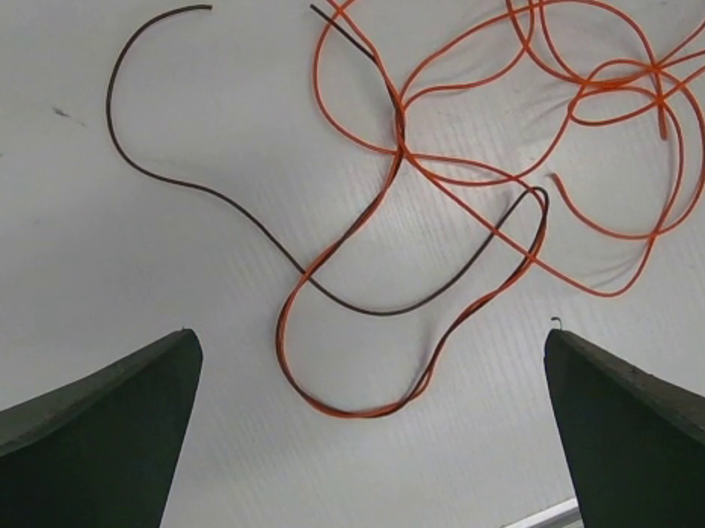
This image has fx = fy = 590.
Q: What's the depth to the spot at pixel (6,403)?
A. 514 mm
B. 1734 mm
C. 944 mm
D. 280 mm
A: D
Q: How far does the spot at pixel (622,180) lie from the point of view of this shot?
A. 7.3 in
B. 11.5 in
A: B
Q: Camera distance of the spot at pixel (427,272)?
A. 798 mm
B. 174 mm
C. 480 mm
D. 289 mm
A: D
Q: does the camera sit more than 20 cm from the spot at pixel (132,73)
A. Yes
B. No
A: A
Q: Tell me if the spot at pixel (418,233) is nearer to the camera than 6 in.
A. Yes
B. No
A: B
